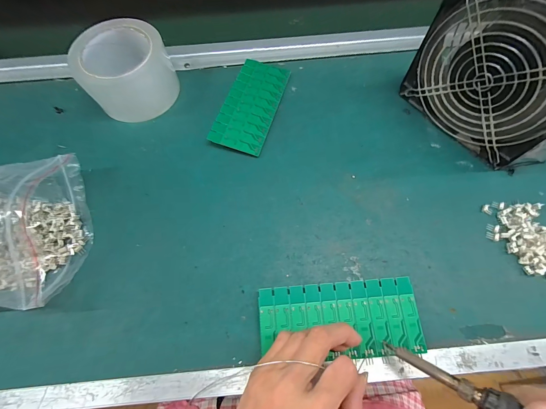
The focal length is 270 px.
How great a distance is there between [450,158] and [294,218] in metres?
0.19

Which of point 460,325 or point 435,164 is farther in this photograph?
point 435,164

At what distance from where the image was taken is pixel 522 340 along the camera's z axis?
0.23 meters

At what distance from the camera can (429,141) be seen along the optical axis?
1.045ft

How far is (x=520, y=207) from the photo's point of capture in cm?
27.7

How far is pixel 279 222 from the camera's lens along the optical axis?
0.28m

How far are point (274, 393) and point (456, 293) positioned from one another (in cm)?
19.1

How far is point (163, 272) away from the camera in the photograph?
0.27m

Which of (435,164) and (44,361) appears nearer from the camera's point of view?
(44,361)

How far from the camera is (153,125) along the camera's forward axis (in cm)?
34.5

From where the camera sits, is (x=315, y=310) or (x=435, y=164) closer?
(x=315, y=310)

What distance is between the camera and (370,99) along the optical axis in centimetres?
34.5

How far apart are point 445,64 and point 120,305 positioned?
0.40 m

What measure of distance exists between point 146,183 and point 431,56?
13.32 inches

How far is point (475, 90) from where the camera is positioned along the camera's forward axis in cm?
26.7

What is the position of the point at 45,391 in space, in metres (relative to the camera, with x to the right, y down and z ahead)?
(-0.192, 0.158, 0.227)

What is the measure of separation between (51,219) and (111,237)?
69 millimetres

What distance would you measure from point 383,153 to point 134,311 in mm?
308

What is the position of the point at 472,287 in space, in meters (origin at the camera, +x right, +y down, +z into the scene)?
(0.187, 0.078, 0.251)

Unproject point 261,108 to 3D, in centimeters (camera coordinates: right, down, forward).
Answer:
(-1.5, -12.0, 33.7)

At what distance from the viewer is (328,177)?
0.30 m
